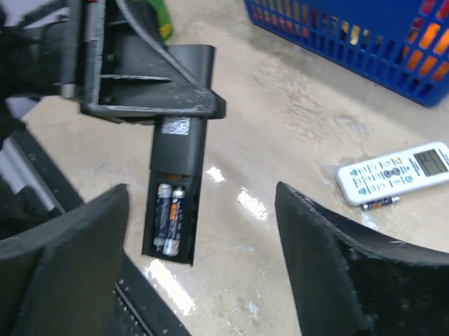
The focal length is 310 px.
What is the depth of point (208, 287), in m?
0.378
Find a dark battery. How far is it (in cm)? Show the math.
Position in the image: (171, 246)
Edges: (170, 256), (181, 187)
Apparent size = sqrt((181 - 170)**2 + (256 - 187)**2) = 70 px
True size ~ 4.6 cm
Depth = focal length * true size / apparent size = 310 * 4.6 / 70 = 20.4 cm
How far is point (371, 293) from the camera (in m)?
0.064
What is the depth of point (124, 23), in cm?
21.0
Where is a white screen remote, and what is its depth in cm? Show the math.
Position in the image: (397, 173)
Edges: (390, 154), (401, 194)
Apparent size = sqrt((401 - 390)**2 + (194 - 154)**2) = 41 px
True size ~ 4.9 cm
Depth = focal length * true size / apparent size = 310 * 4.9 / 41 = 37.0 cm
